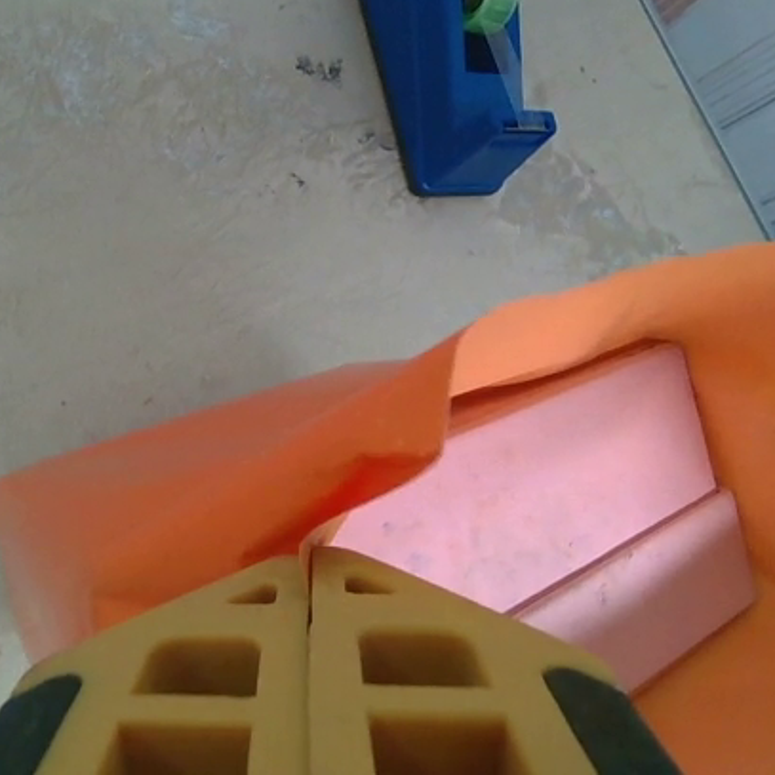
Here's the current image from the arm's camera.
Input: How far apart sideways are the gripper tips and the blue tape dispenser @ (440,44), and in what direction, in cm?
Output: 7 cm to the right.
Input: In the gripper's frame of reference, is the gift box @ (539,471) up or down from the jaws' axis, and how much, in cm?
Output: 2 cm down.
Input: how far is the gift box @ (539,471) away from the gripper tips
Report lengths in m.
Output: Approx. 0.07 m.
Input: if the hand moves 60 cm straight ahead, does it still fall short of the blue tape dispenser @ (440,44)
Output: No.
